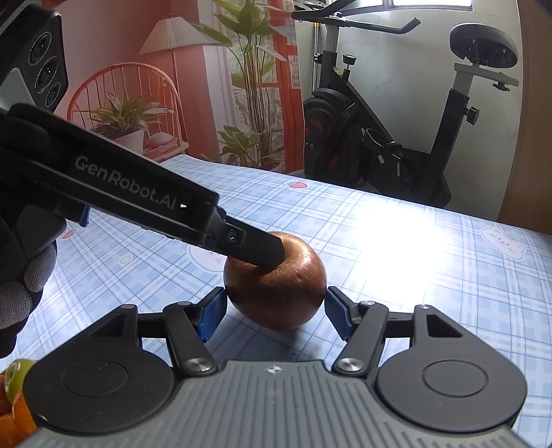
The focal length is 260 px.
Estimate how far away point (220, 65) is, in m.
0.772
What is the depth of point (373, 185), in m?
0.993
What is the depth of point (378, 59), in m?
0.955
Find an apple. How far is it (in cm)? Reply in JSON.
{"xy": [276, 293], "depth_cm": 12.1}
